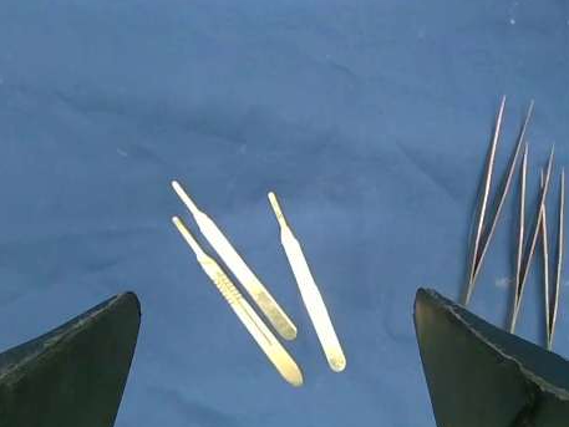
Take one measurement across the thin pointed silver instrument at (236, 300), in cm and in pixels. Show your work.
Physical span ≈ 13.8 cm
Endpoints: (174, 217), (300, 385)
Span in pixels = √((300 − 174)² + (385 − 217)²) = 210 px
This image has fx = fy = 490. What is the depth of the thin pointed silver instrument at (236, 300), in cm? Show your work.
Distance = focal length × physical span / span in pixels = 490 × 13.8 / 210 = 32.2 cm
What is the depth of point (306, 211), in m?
0.301
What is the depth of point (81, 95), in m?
0.285
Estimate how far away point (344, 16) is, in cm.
28.1
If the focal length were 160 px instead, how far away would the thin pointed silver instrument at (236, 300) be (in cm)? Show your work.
Distance = focal length × physical span / span in pixels = 160 × 13.8 / 210 = 10.5 cm
